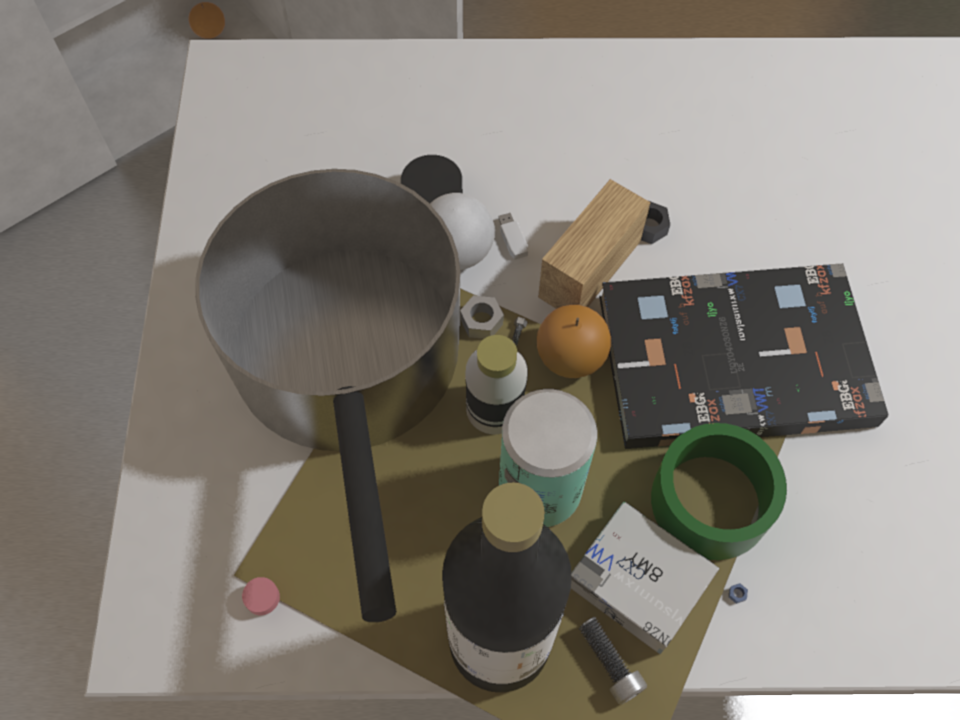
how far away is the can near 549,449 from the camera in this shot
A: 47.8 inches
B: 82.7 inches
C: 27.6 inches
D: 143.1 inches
C
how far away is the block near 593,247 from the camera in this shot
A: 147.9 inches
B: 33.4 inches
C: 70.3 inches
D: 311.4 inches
B
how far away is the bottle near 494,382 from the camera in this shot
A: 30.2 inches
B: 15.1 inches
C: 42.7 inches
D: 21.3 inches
A
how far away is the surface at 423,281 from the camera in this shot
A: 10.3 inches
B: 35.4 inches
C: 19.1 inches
B
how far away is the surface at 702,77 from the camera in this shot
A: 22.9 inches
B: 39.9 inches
B
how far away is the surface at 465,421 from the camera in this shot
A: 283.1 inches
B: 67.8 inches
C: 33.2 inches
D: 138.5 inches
C
